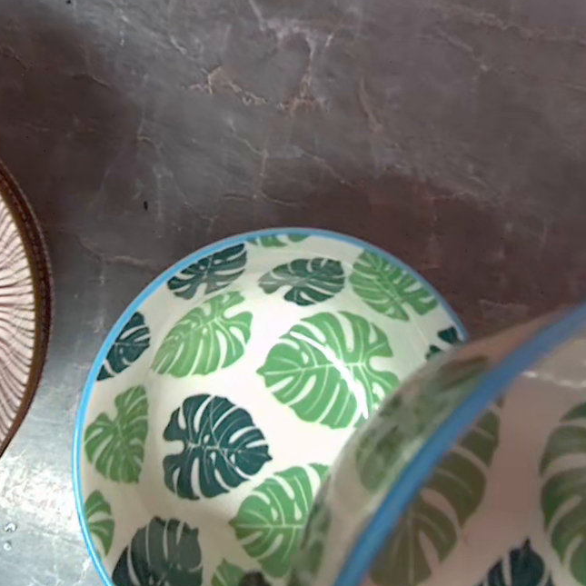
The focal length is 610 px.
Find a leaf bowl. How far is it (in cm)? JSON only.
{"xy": [263, 344], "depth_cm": 21.5}
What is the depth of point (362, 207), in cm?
22.9
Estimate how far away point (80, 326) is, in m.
0.218
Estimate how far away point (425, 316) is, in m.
0.179
